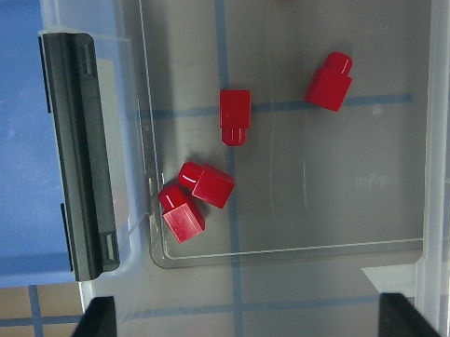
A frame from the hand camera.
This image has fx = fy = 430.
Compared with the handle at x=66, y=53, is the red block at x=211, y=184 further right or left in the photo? right
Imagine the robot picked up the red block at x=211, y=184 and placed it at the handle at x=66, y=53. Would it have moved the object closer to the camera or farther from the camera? closer
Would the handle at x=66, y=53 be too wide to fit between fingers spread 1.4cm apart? yes
